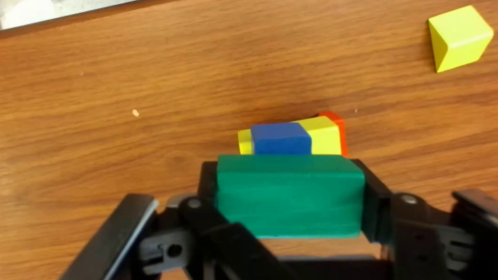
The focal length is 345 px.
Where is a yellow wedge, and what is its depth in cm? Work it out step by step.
Pixel: (461, 39)
Endpoints: (452, 10), (468, 63)
Size in pixels = √((468 - 452)² + (63 - 10)²) = 55 px
Actual size ≈ 3.9 cm
Distance = focal length · actual size / size in pixels = 345 · 3.9 / 55 = 24.5 cm
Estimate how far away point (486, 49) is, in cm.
24.8
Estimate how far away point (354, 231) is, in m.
0.145
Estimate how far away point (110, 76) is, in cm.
25.8
